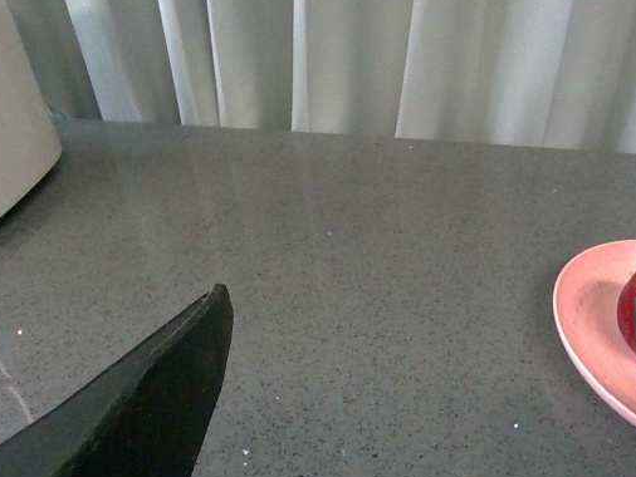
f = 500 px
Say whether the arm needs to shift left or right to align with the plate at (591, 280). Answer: Right, as far as I can tell.
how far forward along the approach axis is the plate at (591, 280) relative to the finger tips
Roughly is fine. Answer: About 11 in along the axis.
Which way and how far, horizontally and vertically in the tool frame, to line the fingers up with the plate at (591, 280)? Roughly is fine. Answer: The gripper should go 7 in to the right and 9 in down.
